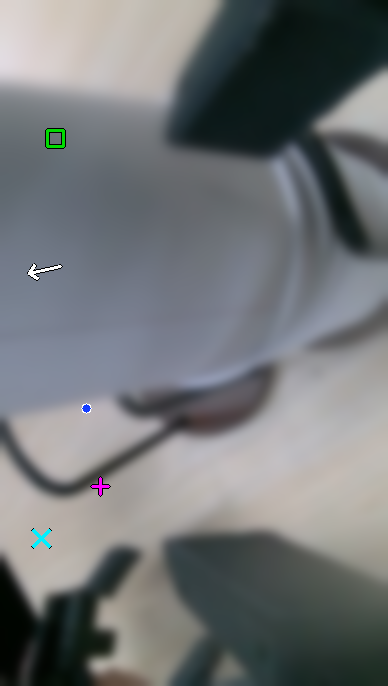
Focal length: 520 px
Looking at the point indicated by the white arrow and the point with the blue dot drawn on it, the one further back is the point with the blue dot drawn on it.
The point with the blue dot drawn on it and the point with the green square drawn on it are 31.9 centimeters apart.
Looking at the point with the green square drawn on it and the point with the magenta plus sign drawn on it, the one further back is the point with the magenta plus sign drawn on it.
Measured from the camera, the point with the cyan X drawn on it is 47.5 centimeters away.
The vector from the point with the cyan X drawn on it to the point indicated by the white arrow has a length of 44.5 centimeters.
